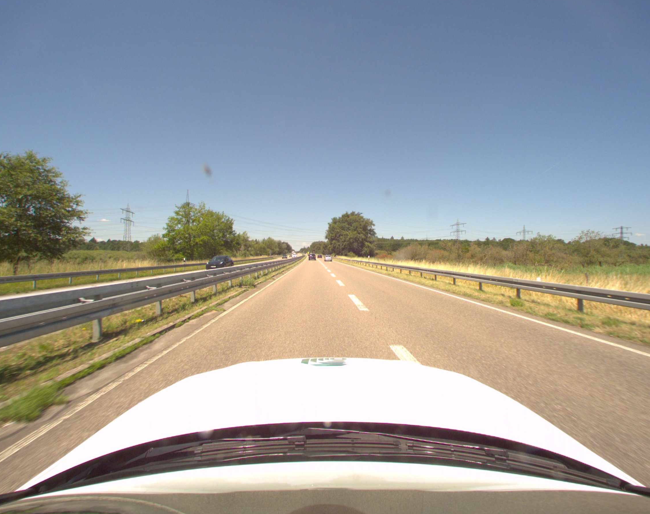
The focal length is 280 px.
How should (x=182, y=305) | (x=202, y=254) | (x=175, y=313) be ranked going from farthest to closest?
(x=202, y=254), (x=182, y=305), (x=175, y=313)

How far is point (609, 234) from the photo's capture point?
45469mm

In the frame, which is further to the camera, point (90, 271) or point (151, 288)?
point (90, 271)

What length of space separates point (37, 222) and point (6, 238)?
12.7ft

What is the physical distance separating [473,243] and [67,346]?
2606 inches

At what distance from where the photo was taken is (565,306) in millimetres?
7232

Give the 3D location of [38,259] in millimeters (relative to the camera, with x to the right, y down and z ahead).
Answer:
(-25454, 169, 24302)

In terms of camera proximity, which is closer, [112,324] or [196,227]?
[112,324]

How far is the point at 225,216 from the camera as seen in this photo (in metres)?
68.4

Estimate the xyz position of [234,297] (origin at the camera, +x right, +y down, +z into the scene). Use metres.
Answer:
(-3.30, 1.46, 10.14)

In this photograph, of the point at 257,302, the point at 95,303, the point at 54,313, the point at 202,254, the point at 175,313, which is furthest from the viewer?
the point at 202,254

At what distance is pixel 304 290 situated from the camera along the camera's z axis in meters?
11.9

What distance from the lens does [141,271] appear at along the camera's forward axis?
24.9 meters

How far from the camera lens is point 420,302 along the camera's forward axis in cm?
868

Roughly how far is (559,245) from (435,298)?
60.0 metres

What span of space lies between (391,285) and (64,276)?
17.8 meters

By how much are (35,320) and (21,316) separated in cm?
84

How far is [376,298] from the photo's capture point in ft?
31.8

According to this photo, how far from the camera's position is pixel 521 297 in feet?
28.6

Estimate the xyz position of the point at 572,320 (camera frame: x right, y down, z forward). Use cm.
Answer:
(526, 134, 607)

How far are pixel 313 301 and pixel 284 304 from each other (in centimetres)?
104

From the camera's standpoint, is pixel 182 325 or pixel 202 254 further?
pixel 202 254

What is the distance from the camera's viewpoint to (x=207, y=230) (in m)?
53.9
